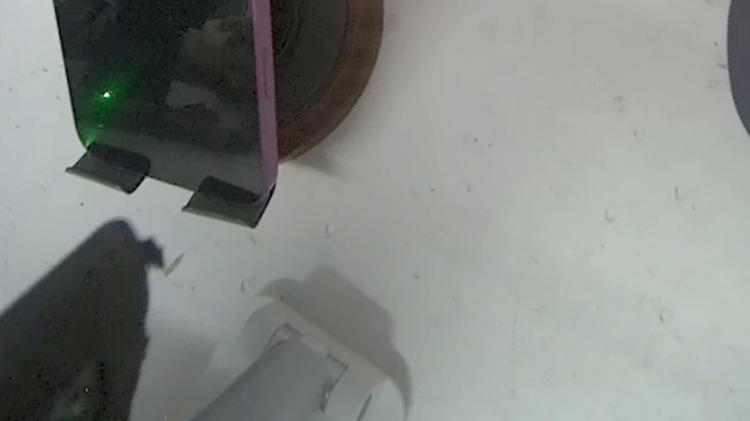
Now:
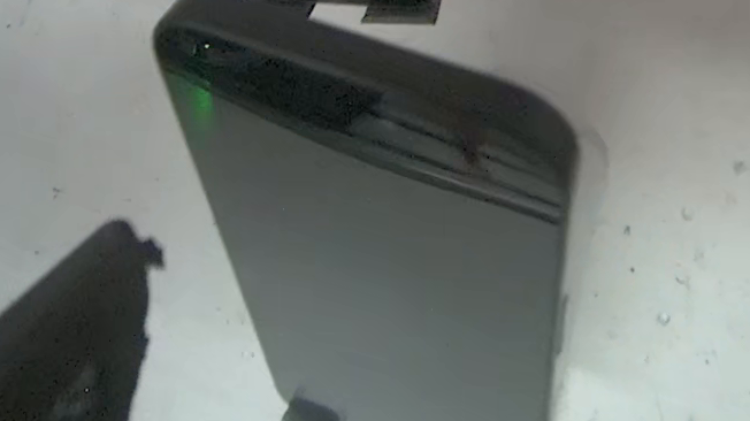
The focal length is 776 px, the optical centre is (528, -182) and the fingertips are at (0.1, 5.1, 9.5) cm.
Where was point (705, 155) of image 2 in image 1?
[512, 419]
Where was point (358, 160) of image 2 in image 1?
out of view
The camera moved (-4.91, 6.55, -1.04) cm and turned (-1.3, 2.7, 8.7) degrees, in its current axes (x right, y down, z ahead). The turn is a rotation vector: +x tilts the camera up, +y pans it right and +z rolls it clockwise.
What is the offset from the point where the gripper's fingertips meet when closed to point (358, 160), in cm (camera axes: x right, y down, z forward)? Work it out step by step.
Match in image 1: out of view, so can't triangulate
Depth by eye ~ 12.3 cm
Right of the camera ~ -2.7 cm
Down from the camera ~ 5.1 cm
Offset = (right, down, depth) - fingertips = (-2.7, 5.1, 12.3) - (0.1, 5.1, 9.5) = (-2.8, 0.0, 2.8) cm
Between the fingers? no
